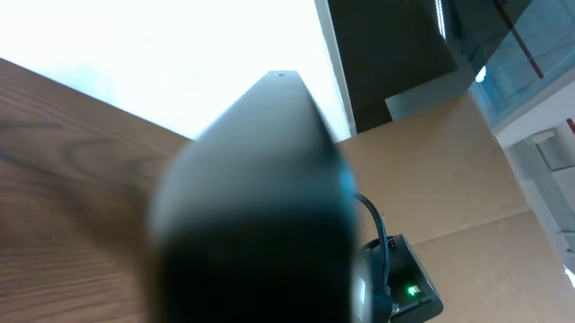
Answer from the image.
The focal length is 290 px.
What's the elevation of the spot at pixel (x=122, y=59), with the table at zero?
9.0 centimetres.
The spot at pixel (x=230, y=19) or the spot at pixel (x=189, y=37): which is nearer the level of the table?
The spot at pixel (x=189, y=37).
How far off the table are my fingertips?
29.8 centimetres.
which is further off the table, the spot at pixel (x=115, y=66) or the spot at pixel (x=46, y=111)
The spot at pixel (x=115, y=66).
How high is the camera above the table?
32.7 centimetres.
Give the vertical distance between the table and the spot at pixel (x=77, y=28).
9.4 centimetres.
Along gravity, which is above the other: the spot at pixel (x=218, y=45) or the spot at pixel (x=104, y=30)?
The spot at pixel (x=218, y=45).
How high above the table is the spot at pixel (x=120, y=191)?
0.0 centimetres.
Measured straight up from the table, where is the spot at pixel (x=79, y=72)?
3.2 centimetres.
